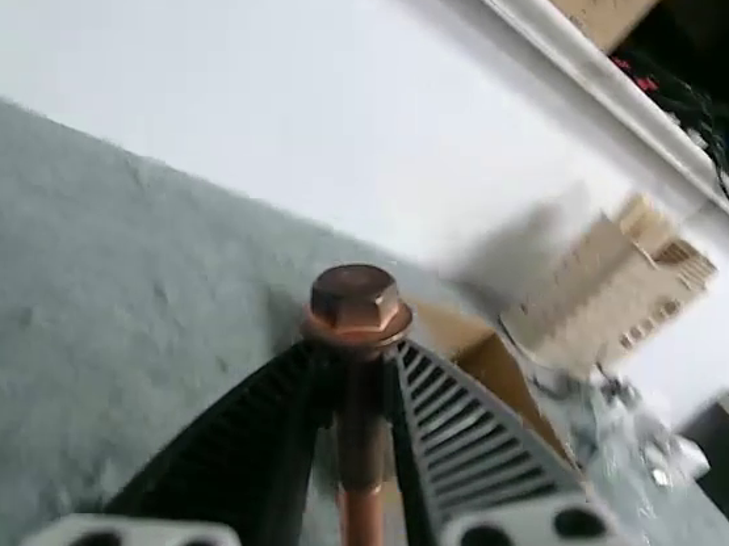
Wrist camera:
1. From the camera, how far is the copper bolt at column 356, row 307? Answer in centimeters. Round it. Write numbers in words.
Twelve centimetres
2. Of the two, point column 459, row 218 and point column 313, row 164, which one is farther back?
Point column 459, row 218
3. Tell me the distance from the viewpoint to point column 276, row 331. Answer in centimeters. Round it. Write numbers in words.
Forty centimetres
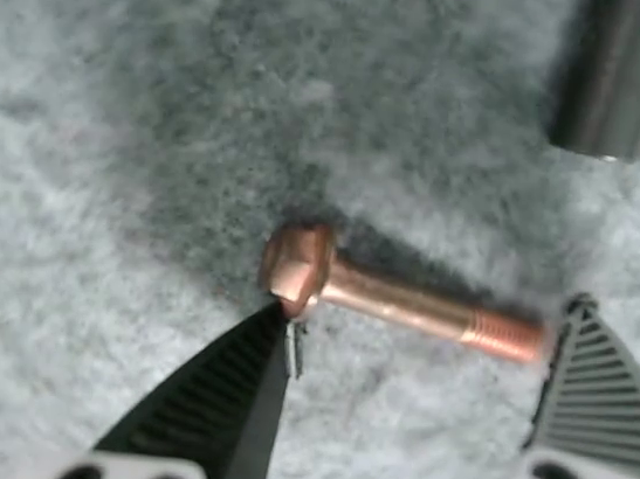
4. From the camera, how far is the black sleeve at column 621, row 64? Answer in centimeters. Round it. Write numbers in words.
Ten centimetres
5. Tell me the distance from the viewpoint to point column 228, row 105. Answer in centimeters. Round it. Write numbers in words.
Ten centimetres
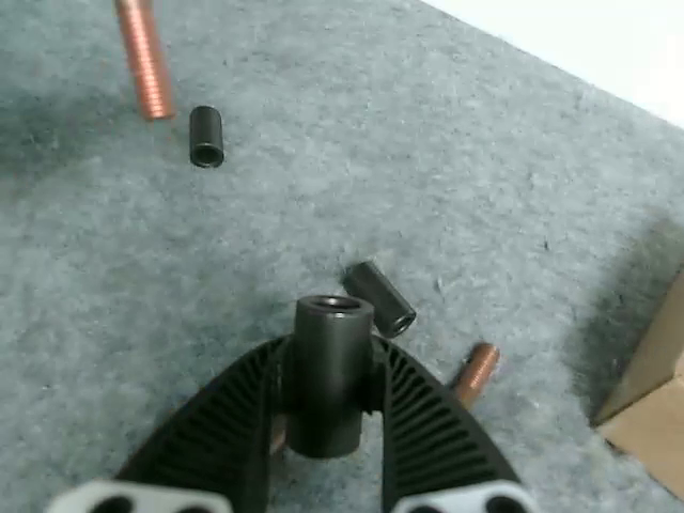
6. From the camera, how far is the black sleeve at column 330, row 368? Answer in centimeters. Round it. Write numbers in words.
Eleven centimetres
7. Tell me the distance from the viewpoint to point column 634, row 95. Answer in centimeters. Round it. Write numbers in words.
Thirty-nine centimetres
